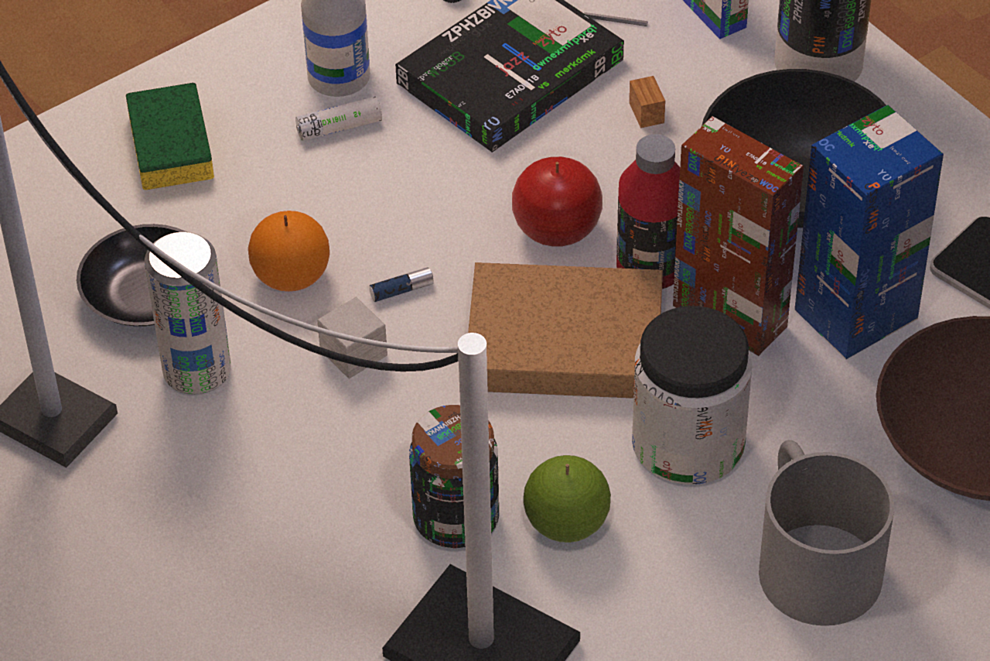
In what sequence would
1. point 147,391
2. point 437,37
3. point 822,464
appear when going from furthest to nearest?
point 437,37 → point 147,391 → point 822,464

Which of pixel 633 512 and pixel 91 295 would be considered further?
pixel 91 295

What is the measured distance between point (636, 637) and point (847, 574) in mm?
158

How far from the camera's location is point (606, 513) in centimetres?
198.6

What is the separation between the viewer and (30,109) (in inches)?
71.08

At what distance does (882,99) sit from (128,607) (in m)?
0.785

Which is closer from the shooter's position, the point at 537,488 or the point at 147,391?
the point at 537,488

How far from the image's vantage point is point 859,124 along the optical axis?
2.024m

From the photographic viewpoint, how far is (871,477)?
194.0 centimetres

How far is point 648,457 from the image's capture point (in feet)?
6.658

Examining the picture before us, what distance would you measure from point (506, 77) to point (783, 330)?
1.124ft

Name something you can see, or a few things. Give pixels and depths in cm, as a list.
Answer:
- battery (401, 284): 215.8 cm

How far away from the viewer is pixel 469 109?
2.269 metres

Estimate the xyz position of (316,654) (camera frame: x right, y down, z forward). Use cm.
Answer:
(-12.7, 23.1, 194.4)

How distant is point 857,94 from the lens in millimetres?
2237

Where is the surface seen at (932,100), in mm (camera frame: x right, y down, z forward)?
(369, -194, 2304)

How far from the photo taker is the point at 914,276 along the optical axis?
82.52 inches

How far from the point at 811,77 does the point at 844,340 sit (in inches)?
10.22
